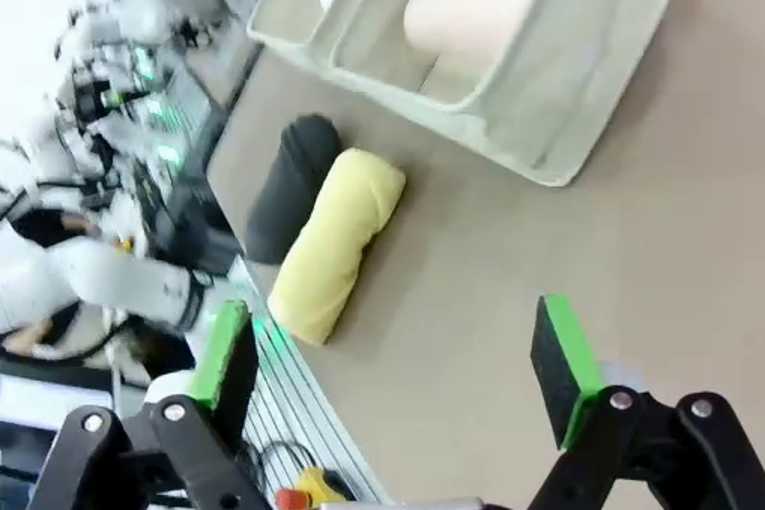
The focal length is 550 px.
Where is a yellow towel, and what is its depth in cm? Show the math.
Pixel: (364, 185)
Edges: (289, 331), (378, 159)
Apparent size = √((378 − 289)² + (331 − 159)²) = 194 px
Physical size ≈ 21.0 cm
Distance = focal length × physical size / apparent size = 550 × 21.0 / 194 = 59.5 cm
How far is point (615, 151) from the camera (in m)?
0.41
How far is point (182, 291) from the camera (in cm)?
97.9
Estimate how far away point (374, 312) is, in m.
0.56
